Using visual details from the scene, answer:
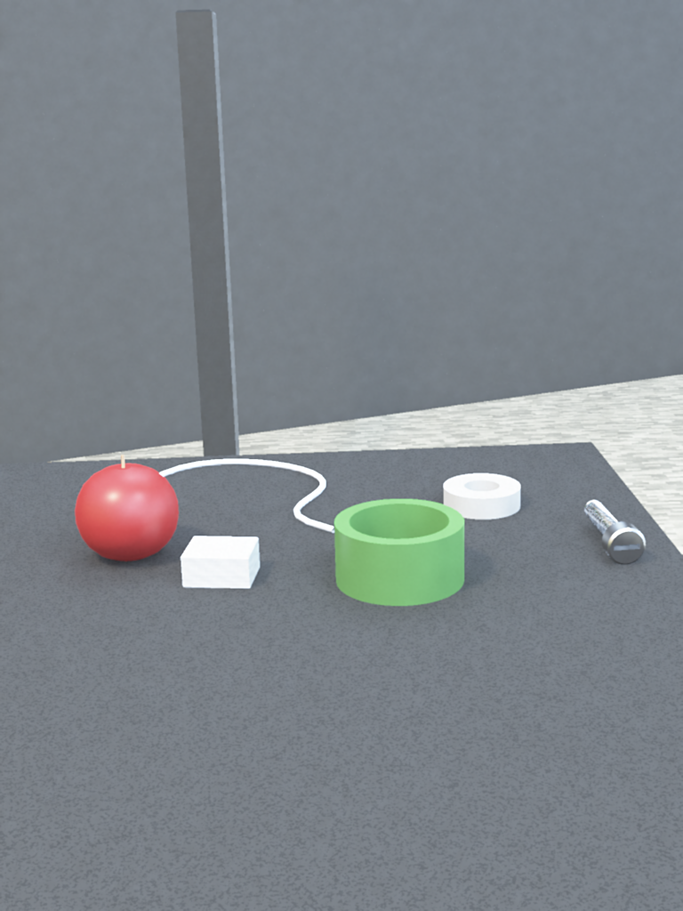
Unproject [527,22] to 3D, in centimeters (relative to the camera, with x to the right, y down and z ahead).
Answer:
(58.6, -136.1, 388.8)

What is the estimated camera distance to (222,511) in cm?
110.4

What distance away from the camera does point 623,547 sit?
96.4 centimetres

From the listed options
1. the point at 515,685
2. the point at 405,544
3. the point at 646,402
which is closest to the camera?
the point at 515,685

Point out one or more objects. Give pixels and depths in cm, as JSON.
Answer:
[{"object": "block", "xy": [220, 562], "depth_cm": 93.5}]

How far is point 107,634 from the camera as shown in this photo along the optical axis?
87.0 cm

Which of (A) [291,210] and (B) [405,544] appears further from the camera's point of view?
(A) [291,210]

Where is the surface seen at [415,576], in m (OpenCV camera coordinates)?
(0.054, 0.087, 0.896)

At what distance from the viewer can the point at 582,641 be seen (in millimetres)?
839

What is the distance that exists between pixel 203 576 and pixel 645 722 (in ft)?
1.175

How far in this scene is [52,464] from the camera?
125.1cm

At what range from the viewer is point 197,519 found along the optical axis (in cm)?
108.9

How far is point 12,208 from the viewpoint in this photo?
345.0 cm

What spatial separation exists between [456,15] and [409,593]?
3.250 metres

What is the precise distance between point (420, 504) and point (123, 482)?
23.3 centimetres

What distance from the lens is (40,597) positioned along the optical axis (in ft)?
3.067

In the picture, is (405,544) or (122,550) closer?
(405,544)

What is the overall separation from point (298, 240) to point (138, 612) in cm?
299.3
